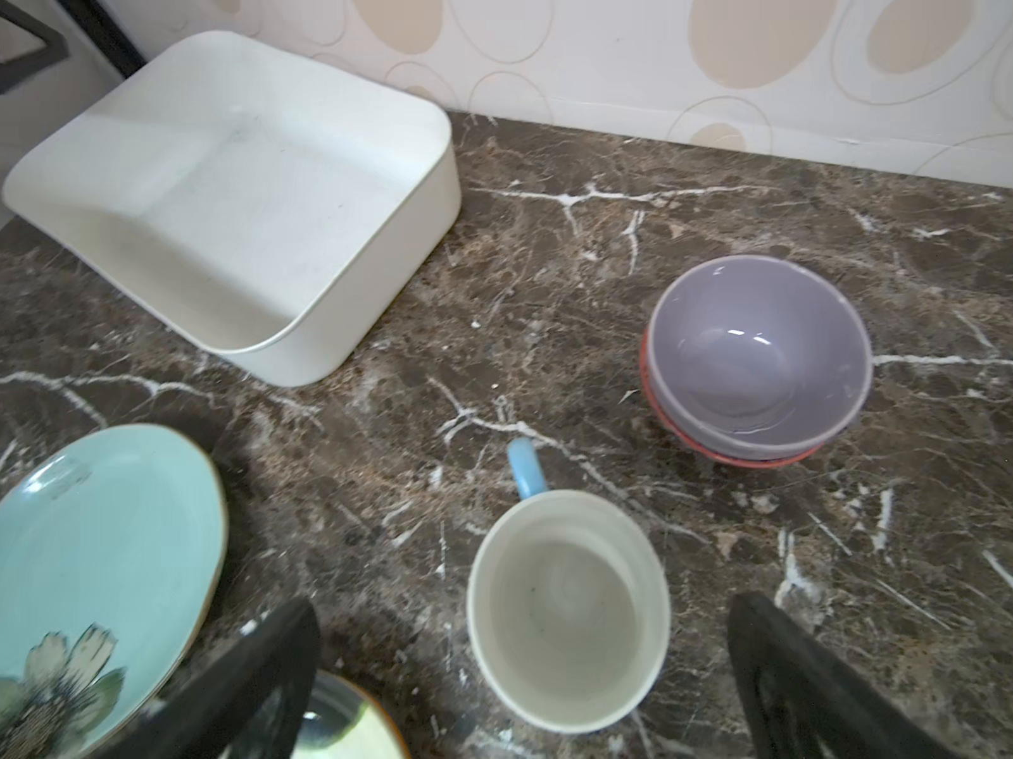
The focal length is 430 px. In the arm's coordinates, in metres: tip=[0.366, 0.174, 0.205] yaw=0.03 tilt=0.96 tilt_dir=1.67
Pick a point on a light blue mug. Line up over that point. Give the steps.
Light blue mug: pixel (565, 591)
Going straight down, the gripper lands at: (554, 616)
Offset right in the image ≈ 0.007 m
Offset up in the image ≈ 0.013 m
Image right, in the arm's axes = (cos(yaw), sin(yaw)) = (cos(0.03), sin(0.03)) = (1.000, 0.030)
Image up, in the arm's axes = (-sin(yaw), cos(yaw)) = (-0.030, 1.000)
Move = offset right × image right + offset up × image up = 0.007 × (1.000, 0.030) + 0.013 × (-0.030, 1.000) = (0.007, 0.013) m
New position = tip + move = (0.366, 0.174) + (0.007, 0.013) = (0.373, 0.187) m
Length of the move = √(0.007² + 0.013²) = 0.015 m
Lined up before the move (within 0.02 m)? 0.015 < 0.02, so yes
